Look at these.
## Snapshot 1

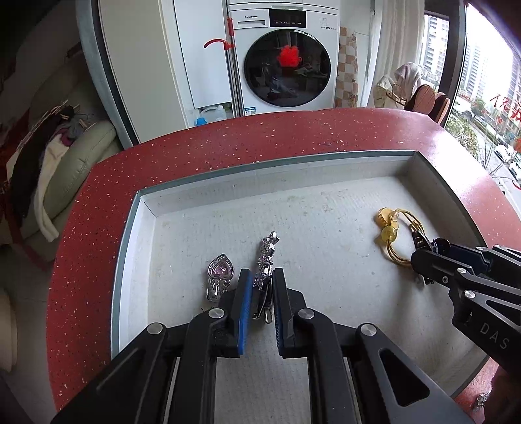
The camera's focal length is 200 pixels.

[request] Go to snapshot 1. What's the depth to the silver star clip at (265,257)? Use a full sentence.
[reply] From the lens, the silver star clip at (265,257) is about 13.6 cm away.
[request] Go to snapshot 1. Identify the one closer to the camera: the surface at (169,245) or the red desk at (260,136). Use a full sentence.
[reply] Between the surface at (169,245) and the red desk at (260,136), the one more in the foreground is the surface at (169,245).
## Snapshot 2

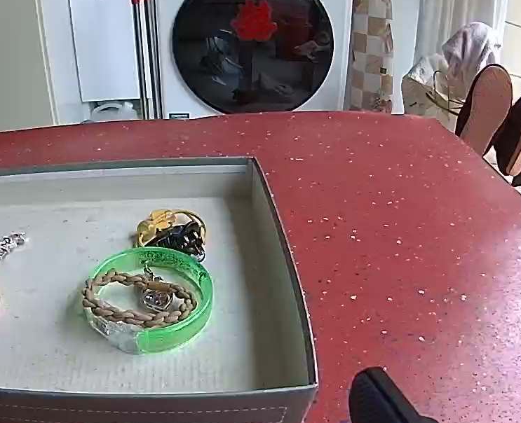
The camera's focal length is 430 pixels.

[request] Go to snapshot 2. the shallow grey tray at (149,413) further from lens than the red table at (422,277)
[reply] no
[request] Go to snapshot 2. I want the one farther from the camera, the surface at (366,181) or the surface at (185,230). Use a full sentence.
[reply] Seen from the camera, of the surface at (366,181) and the surface at (185,230) the further one is the surface at (366,181).
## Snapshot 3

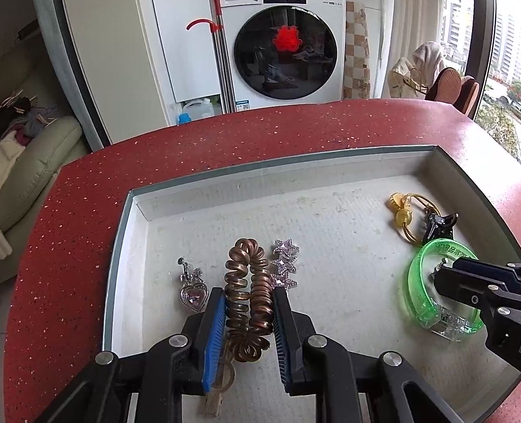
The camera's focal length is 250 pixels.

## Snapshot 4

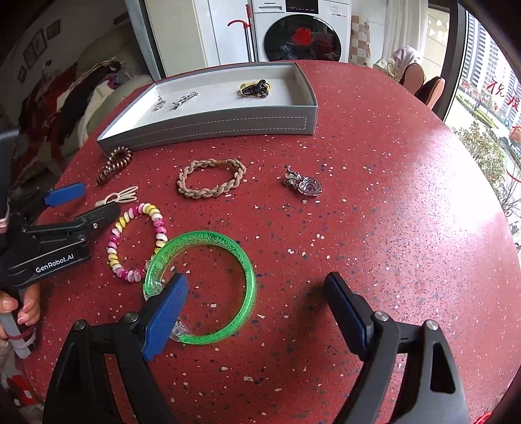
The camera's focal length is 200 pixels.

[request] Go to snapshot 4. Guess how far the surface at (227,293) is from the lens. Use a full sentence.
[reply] Looking through the camera, the surface at (227,293) is about 12.3 cm away.
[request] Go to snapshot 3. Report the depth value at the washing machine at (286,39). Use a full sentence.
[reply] The washing machine at (286,39) appears at a camera distance of 91.9 cm.
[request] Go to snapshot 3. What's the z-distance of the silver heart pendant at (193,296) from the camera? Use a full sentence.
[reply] Measured from the camera, the silver heart pendant at (193,296) is 14.0 cm away.
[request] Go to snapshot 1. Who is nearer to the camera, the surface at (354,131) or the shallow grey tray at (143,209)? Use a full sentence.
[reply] In the depth comparison of the surface at (354,131) and the shallow grey tray at (143,209), the closer one is the shallow grey tray at (143,209).
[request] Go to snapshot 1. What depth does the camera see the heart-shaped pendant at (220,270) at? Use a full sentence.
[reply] The heart-shaped pendant at (220,270) lies at roughly 13.5 cm from the camera.
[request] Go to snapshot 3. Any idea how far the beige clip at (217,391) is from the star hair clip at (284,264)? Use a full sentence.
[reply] Between the beige clip at (217,391) and the star hair clip at (284,264), the distance is 8.7 cm.
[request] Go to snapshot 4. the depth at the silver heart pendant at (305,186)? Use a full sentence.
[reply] In camera coordinates, the silver heart pendant at (305,186) has a depth of 15.5 cm.
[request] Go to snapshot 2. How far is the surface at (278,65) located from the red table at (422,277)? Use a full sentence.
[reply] Measured point to point, the surface at (278,65) and the red table at (422,277) are 112.2 cm apart.
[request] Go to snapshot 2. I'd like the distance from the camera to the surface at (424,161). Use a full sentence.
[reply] From where the picture was taken, the surface at (424,161) is about 45.2 cm away.
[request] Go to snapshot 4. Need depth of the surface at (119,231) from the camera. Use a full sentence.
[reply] The camera sees the surface at (119,231) at a depth of 15.4 cm.
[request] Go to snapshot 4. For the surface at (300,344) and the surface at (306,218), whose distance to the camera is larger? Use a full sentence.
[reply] Out of the surface at (300,344) and the surface at (306,218), the one further from the camera is the surface at (306,218).
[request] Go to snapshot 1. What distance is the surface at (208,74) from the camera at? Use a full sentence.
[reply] Relative to the camera, the surface at (208,74) sits at a depth of 84.4 cm.
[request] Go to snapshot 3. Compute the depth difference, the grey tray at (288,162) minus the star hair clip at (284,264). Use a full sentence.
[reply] The camera's distance to the grey tray at (288,162) is greater than its distance to the star hair clip at (284,264) by 3.4 cm.
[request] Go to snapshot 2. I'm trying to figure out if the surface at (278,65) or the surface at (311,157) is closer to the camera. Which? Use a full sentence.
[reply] Of the surface at (278,65) and the surface at (311,157), the lower depth value goes to the surface at (311,157).
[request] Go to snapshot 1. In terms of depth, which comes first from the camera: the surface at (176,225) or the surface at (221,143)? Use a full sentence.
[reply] Out of the surface at (176,225) and the surface at (221,143), closest to the camera is the surface at (176,225).
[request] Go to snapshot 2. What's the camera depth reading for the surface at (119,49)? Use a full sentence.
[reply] From the lens, the surface at (119,49) is about 123.8 cm away.
